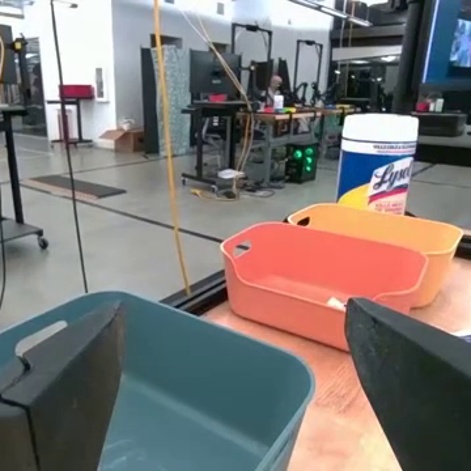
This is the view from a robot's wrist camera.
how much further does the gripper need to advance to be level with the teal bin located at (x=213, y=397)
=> Still 164mm.
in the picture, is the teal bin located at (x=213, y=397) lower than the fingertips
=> Yes.
